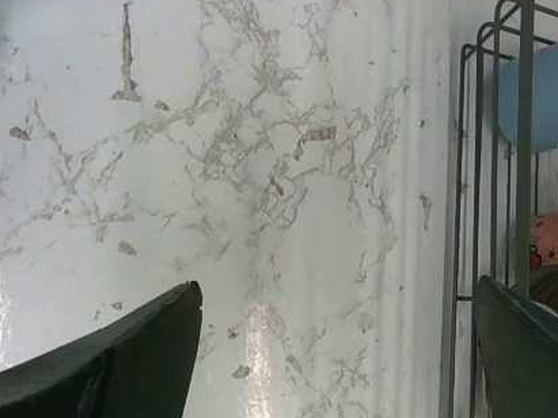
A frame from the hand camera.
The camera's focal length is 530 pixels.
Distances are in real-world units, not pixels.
Question: Pixel (11, 236) and pixel (459, 155): distance?
Answer: 30.9 cm

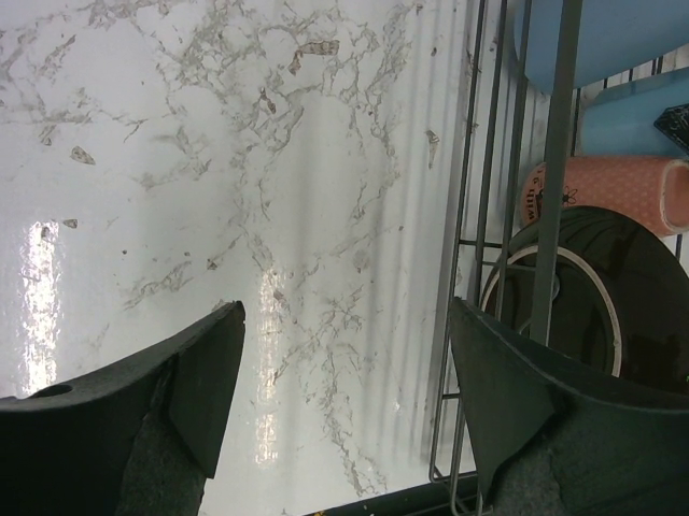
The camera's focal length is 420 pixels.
Question: Pixel (84, 444) and pixel (629, 316): distance?
Answer: 21.5 cm

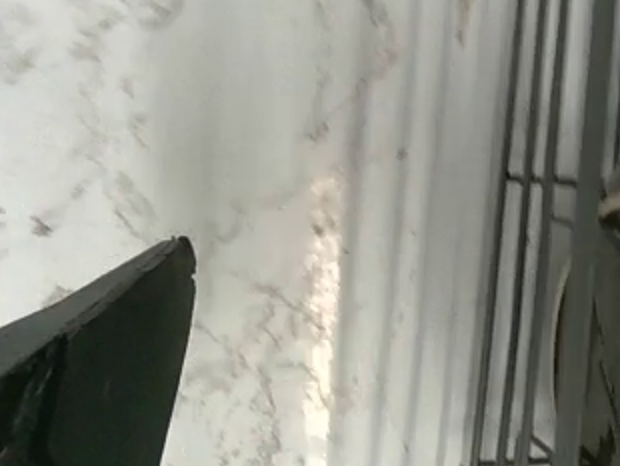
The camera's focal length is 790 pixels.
Question: Pixel (177, 201) and pixel (417, 127): distance?
Answer: 9.2 cm

